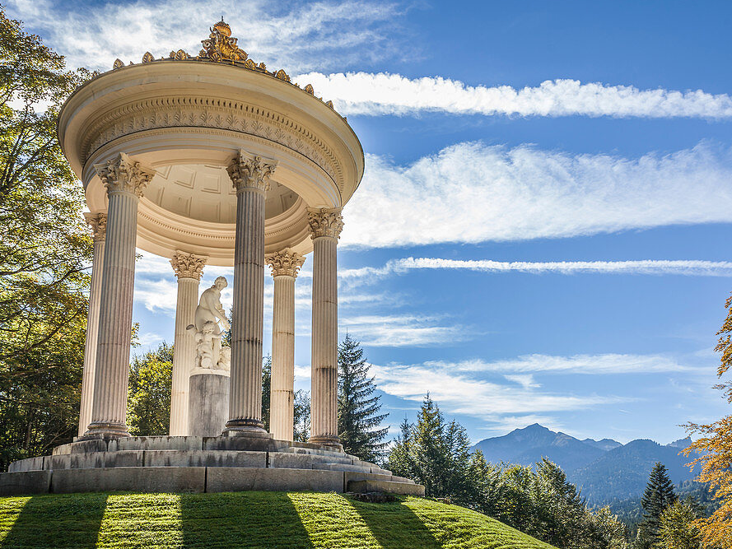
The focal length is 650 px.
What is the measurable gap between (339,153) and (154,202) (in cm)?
1018

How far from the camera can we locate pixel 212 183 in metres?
31.2

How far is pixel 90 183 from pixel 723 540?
106 ft

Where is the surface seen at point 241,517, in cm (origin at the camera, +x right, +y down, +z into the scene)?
(-266, 522, 1410)

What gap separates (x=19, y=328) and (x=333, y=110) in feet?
69.9

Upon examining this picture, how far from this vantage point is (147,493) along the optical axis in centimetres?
1532

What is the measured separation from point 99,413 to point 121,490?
5.65 metres

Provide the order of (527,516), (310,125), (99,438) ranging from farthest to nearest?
(527,516), (310,125), (99,438)

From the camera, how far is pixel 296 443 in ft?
73.0

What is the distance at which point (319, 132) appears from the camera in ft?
81.2

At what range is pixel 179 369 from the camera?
2922cm

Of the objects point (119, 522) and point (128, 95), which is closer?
point (119, 522)

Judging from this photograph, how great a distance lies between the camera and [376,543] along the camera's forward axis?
45.7 ft

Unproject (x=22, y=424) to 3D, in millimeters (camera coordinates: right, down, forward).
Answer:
(-19045, 8337, 37202)

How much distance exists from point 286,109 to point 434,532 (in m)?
15.2

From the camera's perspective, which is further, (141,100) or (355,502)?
(141,100)

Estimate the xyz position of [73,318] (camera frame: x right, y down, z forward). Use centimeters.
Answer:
(-1527, 234, 3498)

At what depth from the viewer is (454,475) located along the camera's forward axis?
6029 cm

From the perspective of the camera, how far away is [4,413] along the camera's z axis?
3582 cm

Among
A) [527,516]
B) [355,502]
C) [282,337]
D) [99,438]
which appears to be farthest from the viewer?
[527,516]

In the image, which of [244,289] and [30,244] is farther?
[30,244]

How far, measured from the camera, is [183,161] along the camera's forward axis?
23535 millimetres

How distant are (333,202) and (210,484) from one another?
1294 cm
